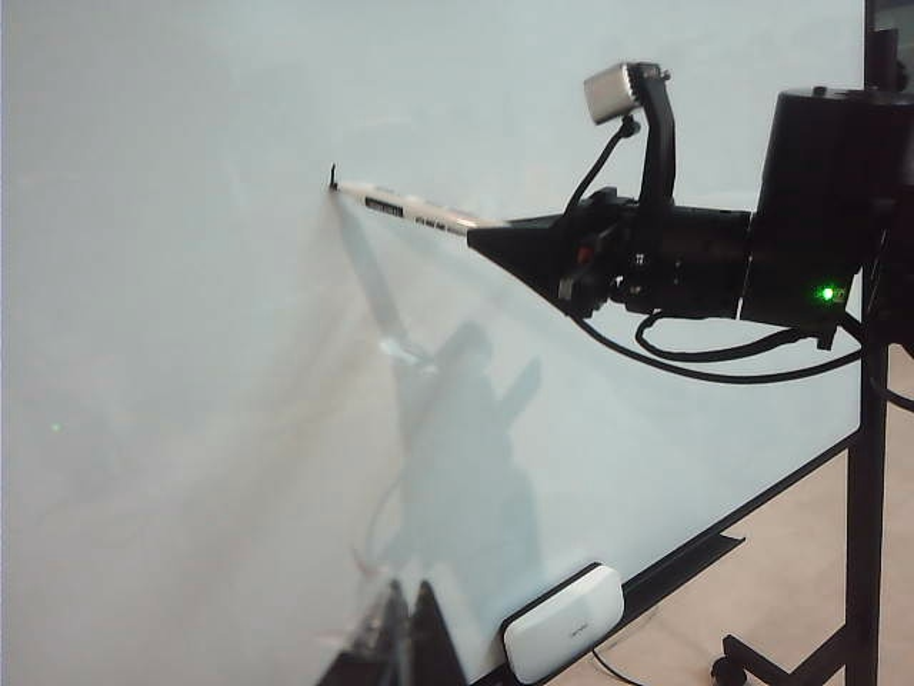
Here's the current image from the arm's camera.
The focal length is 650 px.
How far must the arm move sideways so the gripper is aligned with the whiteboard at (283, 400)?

From here, 12.2 centimetres to the left.

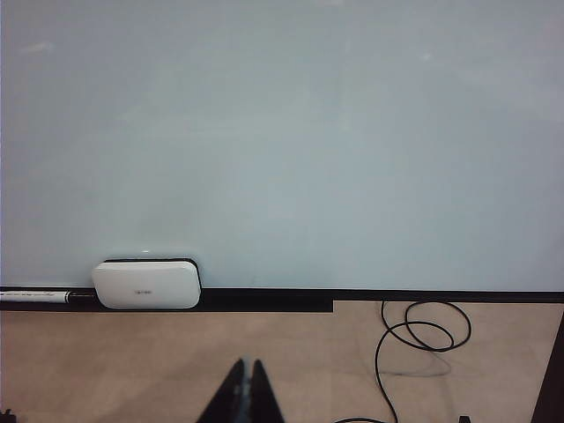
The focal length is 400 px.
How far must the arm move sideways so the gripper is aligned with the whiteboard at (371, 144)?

From here, 9.0 centimetres to the right.

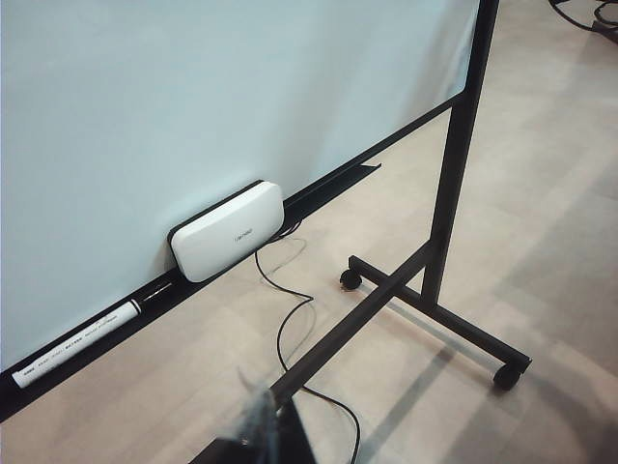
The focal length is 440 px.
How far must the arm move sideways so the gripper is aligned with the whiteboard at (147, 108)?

From here, 12.9 centimetres to the left.

